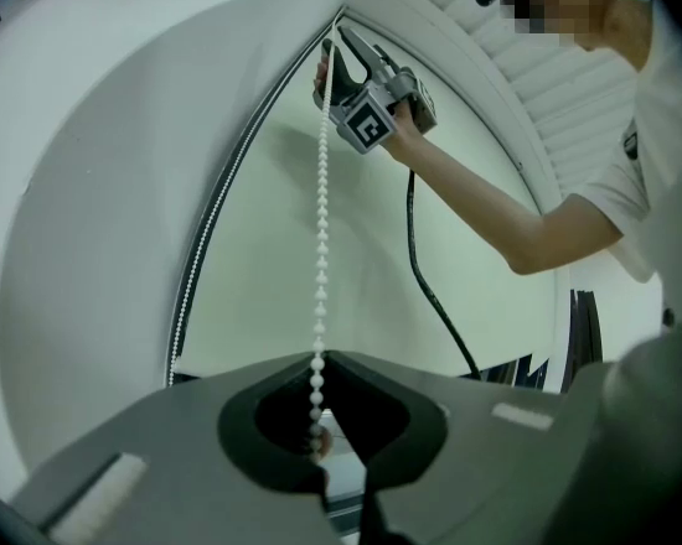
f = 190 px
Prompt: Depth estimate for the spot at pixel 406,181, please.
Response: 33.4 cm

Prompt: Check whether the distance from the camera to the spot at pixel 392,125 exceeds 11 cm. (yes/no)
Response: Yes

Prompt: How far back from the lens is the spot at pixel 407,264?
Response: 30.8 cm

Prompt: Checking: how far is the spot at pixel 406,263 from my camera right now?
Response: 30.7 cm

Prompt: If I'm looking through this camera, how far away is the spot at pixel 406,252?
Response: 31.0 cm

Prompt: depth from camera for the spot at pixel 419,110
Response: 22.1 cm

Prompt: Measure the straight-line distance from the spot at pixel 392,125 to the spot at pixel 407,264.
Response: 20.9 cm

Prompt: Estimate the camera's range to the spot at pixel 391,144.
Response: 21.9 cm

